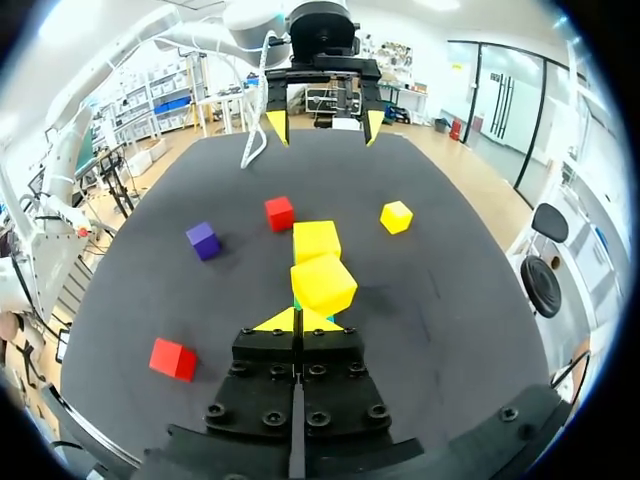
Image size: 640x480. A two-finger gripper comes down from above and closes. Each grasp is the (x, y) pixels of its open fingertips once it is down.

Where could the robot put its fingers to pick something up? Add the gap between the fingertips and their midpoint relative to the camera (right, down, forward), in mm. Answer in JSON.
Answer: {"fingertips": [[381, 209], [411, 232]], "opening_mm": 57, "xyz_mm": [126, -17, 280]}

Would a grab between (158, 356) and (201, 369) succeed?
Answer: Yes

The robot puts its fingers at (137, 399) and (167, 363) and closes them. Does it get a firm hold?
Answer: No

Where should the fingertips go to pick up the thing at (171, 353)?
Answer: [[161, 383], [198, 342]]

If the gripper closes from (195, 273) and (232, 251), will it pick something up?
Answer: No

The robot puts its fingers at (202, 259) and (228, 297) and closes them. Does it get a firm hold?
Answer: No

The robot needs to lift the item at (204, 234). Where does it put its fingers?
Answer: [[188, 255], [222, 235]]

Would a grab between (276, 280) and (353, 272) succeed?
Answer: Yes

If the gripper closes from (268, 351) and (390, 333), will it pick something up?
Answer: No

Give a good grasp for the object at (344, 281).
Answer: [[277, 253], [365, 316]]

